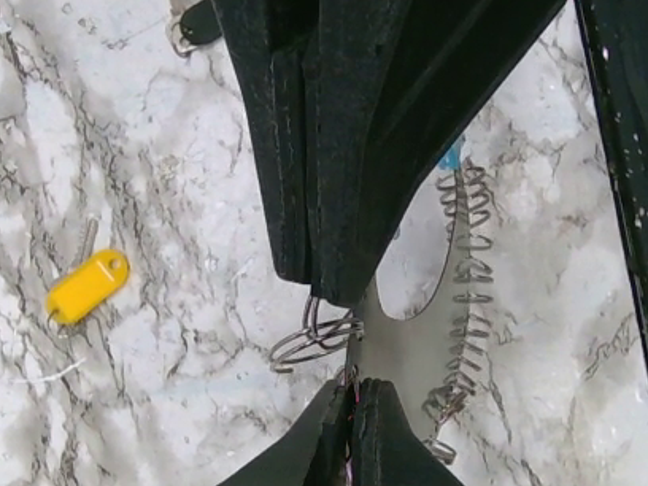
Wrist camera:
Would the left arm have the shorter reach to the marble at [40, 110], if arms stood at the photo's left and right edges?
yes
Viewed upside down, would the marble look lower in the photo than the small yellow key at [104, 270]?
yes
